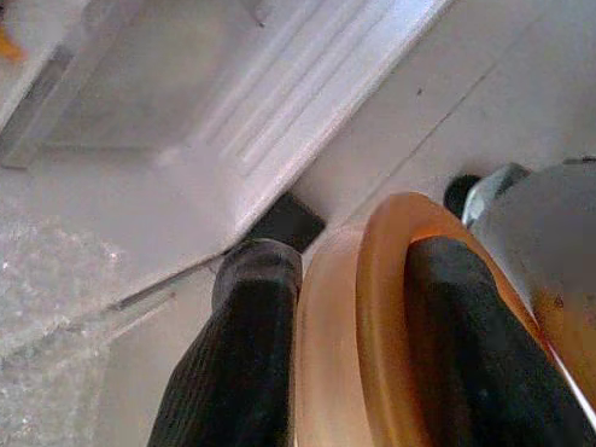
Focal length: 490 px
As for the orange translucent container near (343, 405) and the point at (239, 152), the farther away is the point at (239, 152).
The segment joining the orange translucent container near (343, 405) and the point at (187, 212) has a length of 19.1 inches.
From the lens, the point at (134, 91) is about 17.6 inches away.
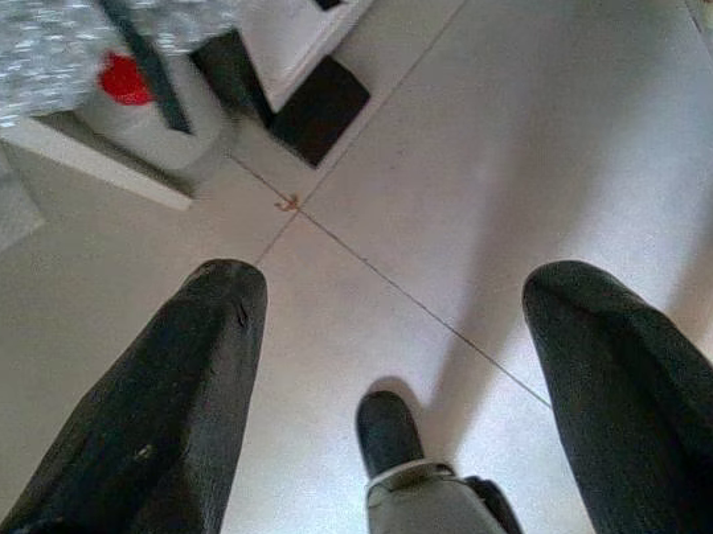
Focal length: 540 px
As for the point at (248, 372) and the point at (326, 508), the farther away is the point at (326, 508).
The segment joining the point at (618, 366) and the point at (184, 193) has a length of 25.4 inches.
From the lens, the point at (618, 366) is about 2.8 inches away.
